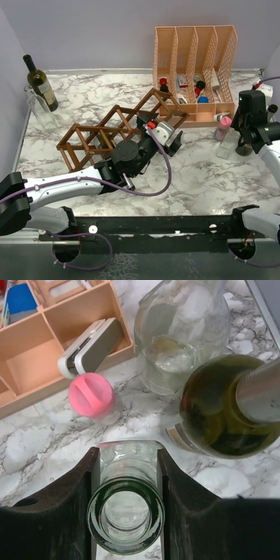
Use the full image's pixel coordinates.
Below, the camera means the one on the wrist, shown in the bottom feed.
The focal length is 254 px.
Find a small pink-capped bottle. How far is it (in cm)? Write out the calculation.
Location: (92, 395)
Opposite edges: (81, 414), (110, 385)
Apparent size = sqrt((110 - 81)**2 + (414 - 385)**2) = 41 px
True size ~ 3.8 cm
Depth = focal length * true size / apparent size = 254 * 3.8 / 41 = 23.5 cm
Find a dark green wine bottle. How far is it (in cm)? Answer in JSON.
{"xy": [236, 402], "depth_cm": 13.7}
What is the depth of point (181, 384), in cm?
29.0
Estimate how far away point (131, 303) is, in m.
0.369
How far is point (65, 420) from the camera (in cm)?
35.6
